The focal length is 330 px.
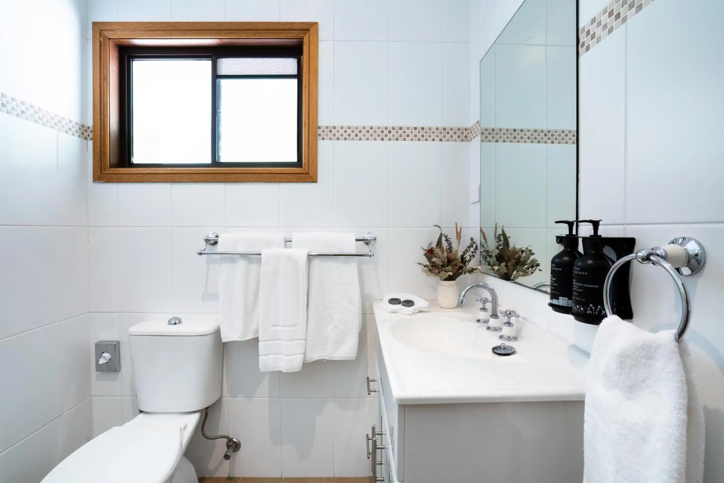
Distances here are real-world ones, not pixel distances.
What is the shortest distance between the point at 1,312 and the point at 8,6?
107 centimetres

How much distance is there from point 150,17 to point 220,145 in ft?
2.04

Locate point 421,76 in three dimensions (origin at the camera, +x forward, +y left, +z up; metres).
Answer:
(1.54, -0.27, 0.76)

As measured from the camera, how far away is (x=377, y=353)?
4.17 feet

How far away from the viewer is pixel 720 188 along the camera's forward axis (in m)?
0.51

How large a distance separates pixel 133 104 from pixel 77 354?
3.95ft

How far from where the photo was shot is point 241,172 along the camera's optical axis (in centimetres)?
153

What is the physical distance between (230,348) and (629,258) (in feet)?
4.98

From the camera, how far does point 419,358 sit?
81cm

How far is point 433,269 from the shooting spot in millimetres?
1417

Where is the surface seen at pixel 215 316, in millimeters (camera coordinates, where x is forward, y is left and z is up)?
(1554, 684, -348)

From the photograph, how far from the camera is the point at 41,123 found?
131 cm

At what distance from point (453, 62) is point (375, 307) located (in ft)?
3.84

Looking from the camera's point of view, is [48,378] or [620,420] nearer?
[620,420]

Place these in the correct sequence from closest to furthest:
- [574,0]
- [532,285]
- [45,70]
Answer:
[574,0] < [532,285] < [45,70]

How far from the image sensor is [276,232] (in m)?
1.54

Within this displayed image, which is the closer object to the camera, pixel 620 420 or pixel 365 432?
pixel 620 420

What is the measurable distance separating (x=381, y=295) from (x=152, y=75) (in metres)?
1.57

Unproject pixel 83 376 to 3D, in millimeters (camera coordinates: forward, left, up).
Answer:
(1516, 1263, -611)

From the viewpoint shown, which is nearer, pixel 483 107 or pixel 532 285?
pixel 532 285

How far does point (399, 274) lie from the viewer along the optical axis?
156 centimetres

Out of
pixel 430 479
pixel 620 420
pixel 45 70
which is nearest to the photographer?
pixel 620 420

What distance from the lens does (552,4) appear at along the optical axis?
0.93m
